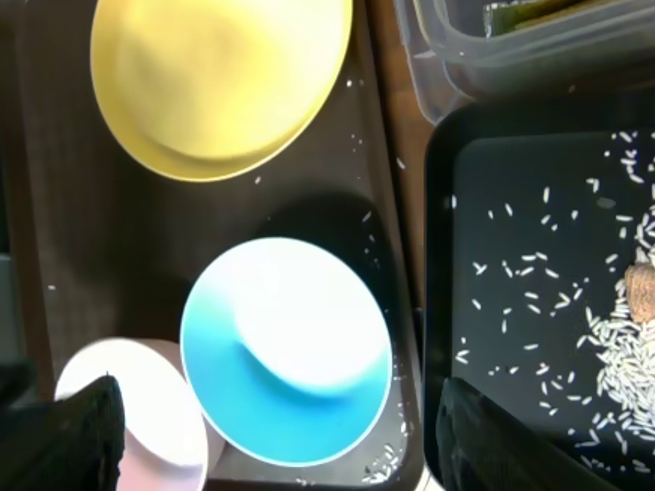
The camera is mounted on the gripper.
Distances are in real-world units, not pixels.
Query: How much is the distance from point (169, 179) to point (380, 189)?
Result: Around 14.6 cm.
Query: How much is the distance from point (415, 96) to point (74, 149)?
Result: Around 25.1 cm.
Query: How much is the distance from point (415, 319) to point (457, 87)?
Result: Around 12.7 cm.
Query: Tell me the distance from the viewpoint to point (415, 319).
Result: 27.8 cm from the camera.
